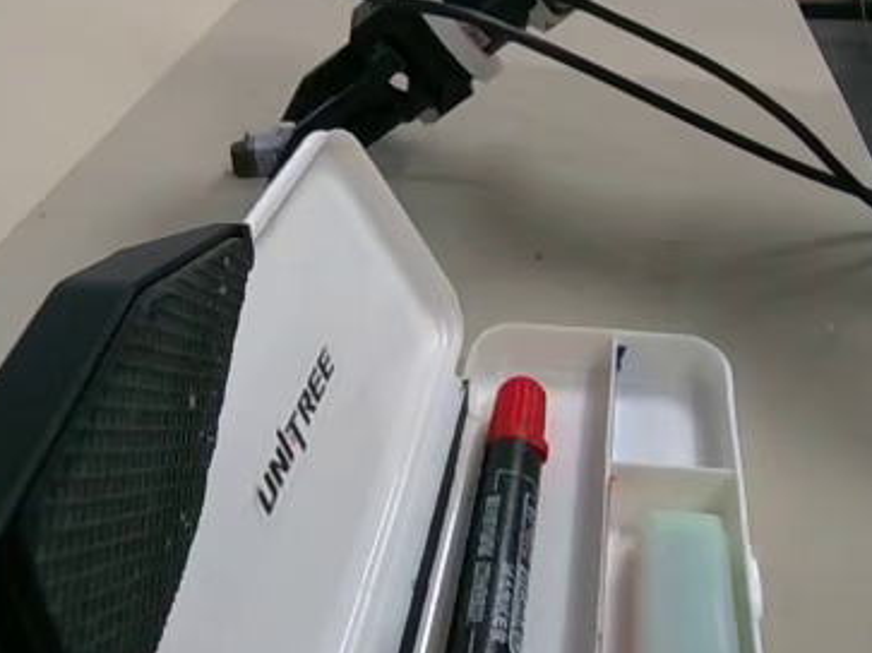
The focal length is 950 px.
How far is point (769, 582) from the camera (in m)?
0.25
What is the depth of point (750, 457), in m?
0.29
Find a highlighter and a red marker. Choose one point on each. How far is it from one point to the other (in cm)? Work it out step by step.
Highlighter: at (697, 644), depth ≈ 23.3 cm
Red marker: at (496, 562), depth ≈ 24.5 cm
Gap across the image ≈ 5.2 cm
Depth gap = 24.5 − 23.3 = 1.2 cm
Distance = √(gap across the image² + depth gap²) = √(5.2² + 1.2²) = 5.3 cm
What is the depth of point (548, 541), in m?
0.26
